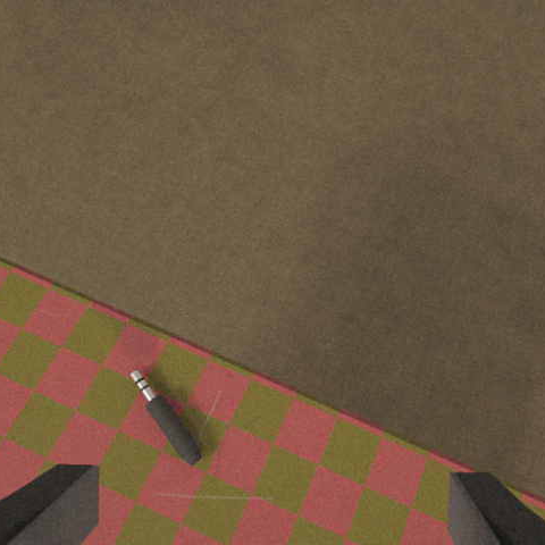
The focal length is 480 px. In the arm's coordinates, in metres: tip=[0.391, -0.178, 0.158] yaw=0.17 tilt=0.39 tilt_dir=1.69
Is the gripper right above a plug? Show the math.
Plug: pixel (168, 421)
Where the gripper would land: (283, 484)
Gap right in the image ~ -0.042 m
Gap up in the image ~ 0.020 m
Image right, in the arm's axes = (cos(yaw), sin(yaw)) = (cos(0.17), sin(0.17)) = (0.986, 0.169)
Image up, in the arm's axes = (-sin(yaw), cos(yaw)) = (-0.169, 0.986)
Move = gap right * image right + gap up * image up = -0.042 * (0.986, 0.169) + 0.020 * (-0.169, 0.986) = (-0.045, 0.013) m
Goal = tip + move = (0.391, -0.178) + (-0.045, 0.013) = (0.346, -0.165) m
Length of the move = sqrt((-0.045)**2 + 0.013**2) = 0.047 m
Lined up (within 0.02 m)? 0.047 >= 0.02, so no
